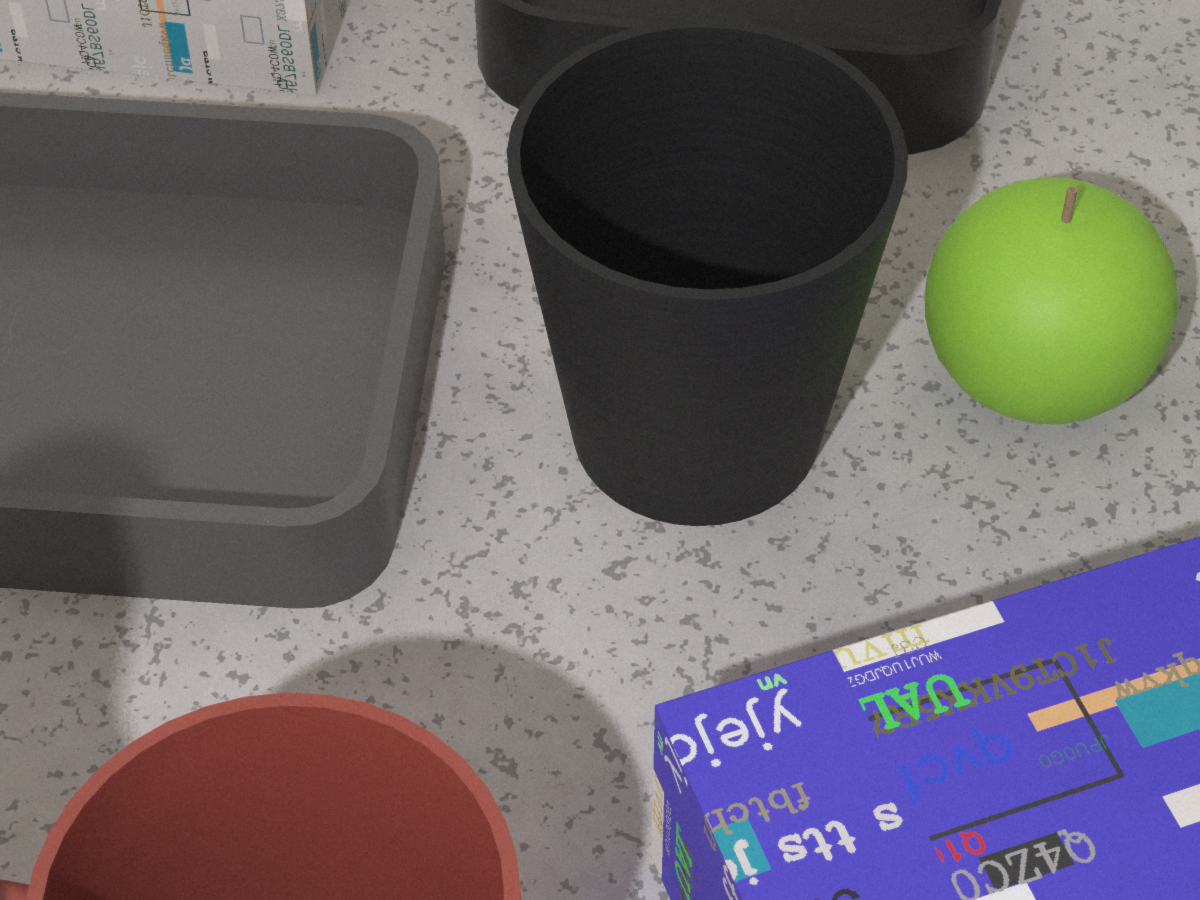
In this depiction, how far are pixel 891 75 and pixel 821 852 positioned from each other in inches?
10.51

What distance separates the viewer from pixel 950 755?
20.01 inches

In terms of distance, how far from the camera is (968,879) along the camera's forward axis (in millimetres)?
490

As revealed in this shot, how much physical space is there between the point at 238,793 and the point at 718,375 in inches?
5.82

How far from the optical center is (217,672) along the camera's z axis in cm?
59.8

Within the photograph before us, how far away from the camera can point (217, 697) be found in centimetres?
59.3

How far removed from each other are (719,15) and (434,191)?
0.133 meters

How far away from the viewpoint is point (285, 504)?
24.66 inches

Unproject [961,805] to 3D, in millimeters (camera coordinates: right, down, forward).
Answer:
(72, 71, 501)

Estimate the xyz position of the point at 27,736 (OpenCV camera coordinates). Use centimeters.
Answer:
(-13.4, 6.7, 58.7)

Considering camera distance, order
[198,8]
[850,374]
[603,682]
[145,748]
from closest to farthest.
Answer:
[145,748] < [603,682] < [850,374] < [198,8]

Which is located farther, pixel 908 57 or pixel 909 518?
pixel 908 57

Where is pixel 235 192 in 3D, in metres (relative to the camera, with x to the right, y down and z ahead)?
(-0.101, -0.071, 0.693)

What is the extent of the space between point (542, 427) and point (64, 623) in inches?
5.14

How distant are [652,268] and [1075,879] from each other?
8.53 inches

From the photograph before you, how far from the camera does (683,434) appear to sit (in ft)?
1.932

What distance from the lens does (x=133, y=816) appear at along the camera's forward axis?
48.0 centimetres

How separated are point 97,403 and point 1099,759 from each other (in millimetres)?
281

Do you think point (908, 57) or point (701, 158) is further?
point (908, 57)

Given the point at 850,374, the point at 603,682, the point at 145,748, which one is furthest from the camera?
the point at 850,374

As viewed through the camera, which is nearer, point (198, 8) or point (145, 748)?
point (145, 748)

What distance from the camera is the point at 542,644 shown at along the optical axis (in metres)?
0.603

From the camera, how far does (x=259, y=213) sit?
69.1cm
